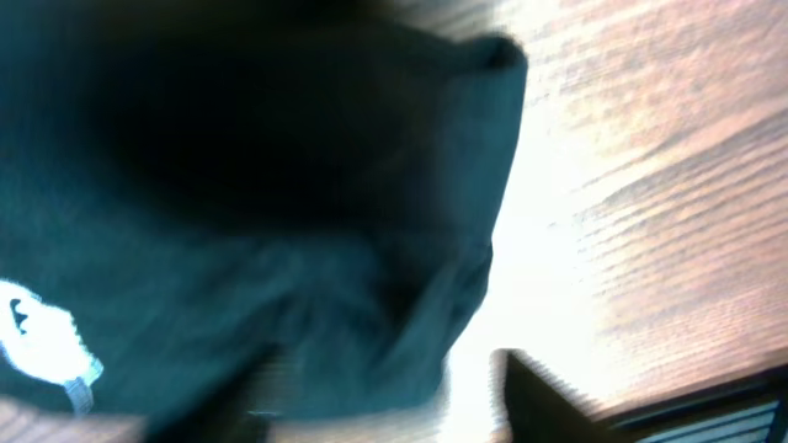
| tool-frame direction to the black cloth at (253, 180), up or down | Up. |
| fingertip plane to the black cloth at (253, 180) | 60 millimeters. |
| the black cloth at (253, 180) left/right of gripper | Left. |
